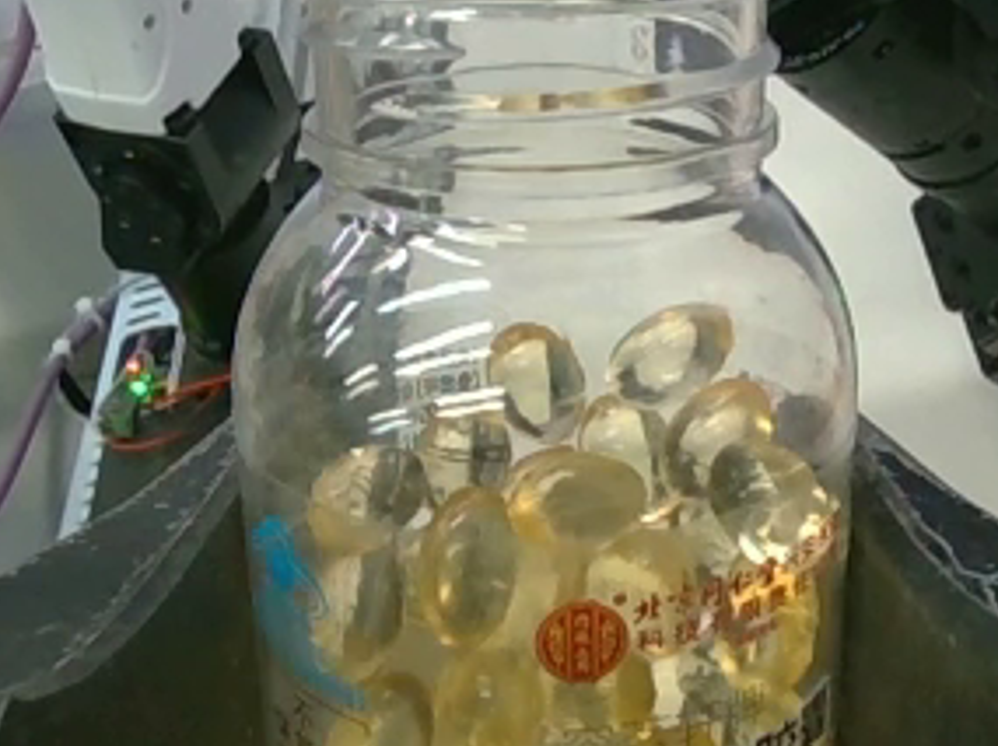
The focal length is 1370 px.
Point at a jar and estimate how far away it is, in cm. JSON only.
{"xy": [548, 358], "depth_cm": 9.2}
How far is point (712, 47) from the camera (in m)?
0.090
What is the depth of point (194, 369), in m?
0.607
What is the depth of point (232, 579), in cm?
10.6
